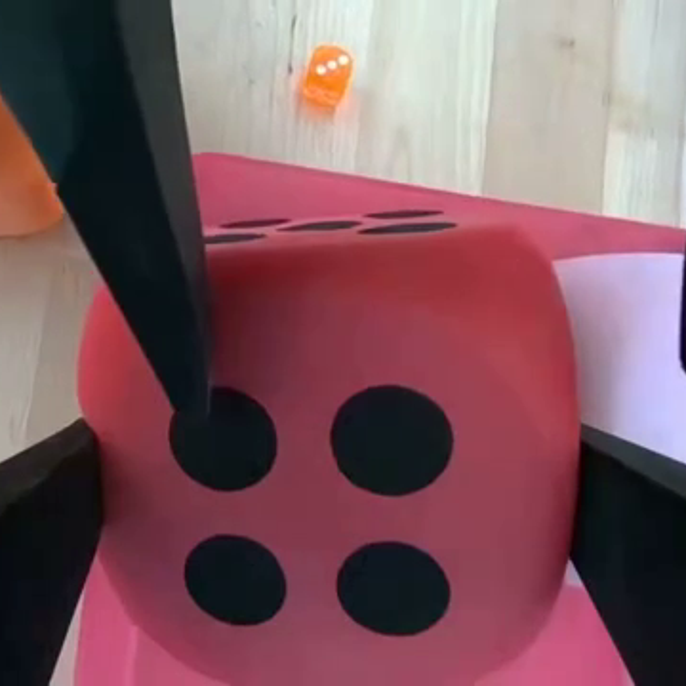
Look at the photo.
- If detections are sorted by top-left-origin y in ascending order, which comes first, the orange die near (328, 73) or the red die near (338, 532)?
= the orange die
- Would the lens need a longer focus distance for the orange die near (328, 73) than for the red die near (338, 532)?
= yes
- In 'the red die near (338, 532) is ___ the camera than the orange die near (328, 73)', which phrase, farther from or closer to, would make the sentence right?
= closer to
